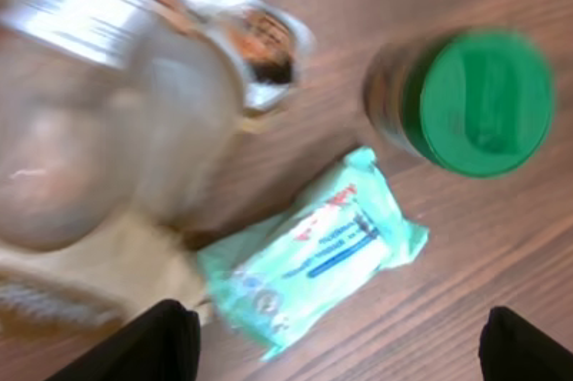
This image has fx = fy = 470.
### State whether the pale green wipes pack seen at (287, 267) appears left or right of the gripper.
Left.

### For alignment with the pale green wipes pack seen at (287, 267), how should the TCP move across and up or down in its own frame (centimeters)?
2.6 centimeters to the left; 9.2 centimeters down.

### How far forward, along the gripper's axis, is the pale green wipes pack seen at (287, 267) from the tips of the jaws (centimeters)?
About 13.4 centimeters.

